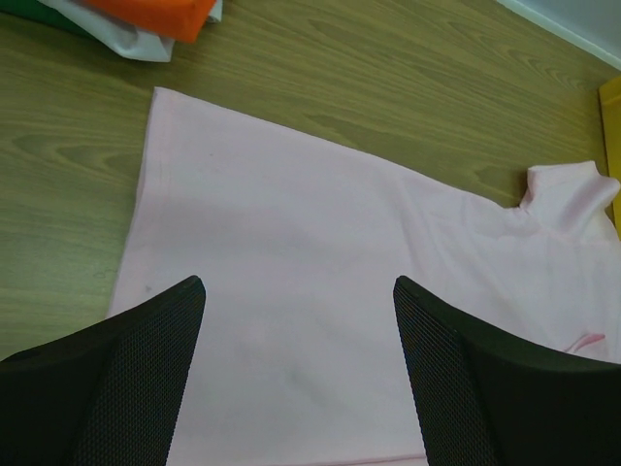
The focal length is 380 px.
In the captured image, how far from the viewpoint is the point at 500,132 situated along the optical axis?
0.415 meters

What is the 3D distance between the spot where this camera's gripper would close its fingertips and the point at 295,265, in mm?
144

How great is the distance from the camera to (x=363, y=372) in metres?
0.299

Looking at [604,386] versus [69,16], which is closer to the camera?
[604,386]

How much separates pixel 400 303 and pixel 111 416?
0.097 metres

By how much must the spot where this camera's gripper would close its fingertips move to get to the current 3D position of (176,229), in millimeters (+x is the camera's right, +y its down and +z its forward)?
(-88, -24, 113)

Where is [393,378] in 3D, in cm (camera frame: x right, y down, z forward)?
(6.6, 11.5, 30.9)

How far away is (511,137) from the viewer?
42.2cm

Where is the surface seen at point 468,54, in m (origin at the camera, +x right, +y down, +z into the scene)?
(0.172, -0.203, 0.418)

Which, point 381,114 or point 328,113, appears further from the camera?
point 381,114

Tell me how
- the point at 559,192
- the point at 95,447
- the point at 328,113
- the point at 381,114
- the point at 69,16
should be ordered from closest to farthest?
the point at 95,447
the point at 69,16
the point at 328,113
the point at 381,114
the point at 559,192

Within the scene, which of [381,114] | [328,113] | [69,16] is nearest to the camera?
[69,16]

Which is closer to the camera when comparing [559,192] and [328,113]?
[328,113]

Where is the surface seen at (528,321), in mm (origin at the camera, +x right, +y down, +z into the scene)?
(218, 85, 381)

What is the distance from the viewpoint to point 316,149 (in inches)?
12.55

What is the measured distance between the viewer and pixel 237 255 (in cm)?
27.6

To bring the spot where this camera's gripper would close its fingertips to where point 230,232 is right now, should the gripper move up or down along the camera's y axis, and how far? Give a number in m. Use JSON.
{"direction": "up", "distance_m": 0.022}

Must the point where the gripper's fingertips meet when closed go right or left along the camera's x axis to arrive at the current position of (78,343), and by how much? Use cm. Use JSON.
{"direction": "left", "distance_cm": 4.6}

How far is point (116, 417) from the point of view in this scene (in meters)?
0.085

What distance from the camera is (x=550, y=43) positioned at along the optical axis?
0.487 metres

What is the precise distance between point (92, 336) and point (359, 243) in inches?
9.81

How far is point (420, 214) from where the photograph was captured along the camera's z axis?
1.148 ft

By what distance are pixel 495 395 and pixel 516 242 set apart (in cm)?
37.4

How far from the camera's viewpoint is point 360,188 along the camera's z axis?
0.329 m

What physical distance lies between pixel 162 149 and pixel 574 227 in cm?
44.7

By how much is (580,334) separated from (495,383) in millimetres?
437

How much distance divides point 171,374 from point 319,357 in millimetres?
185
